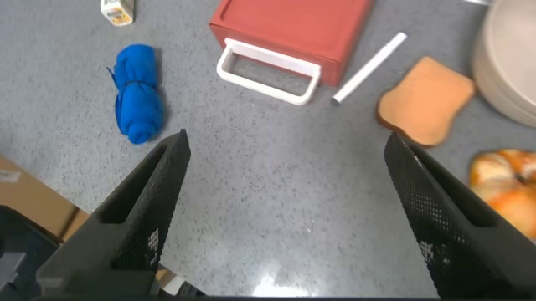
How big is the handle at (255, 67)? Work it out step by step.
True span ≈ 14.9 cm
Edges: (221, 56), (315, 87)
Span in pixels = sqrt((315 - 221)^2 + (87 - 56)^2) = 99 px
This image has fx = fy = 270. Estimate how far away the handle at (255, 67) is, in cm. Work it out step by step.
Distance = focal length * true span / span in pixels = 270 * 14.9 / 99 = 40.6 cm
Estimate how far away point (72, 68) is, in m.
0.51
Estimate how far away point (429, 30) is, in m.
0.41
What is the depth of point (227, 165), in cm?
41.3
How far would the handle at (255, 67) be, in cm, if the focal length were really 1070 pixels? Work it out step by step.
Distance = focal length * true span / span in pixels = 1070 * 14.9 / 99 = 161.0 cm
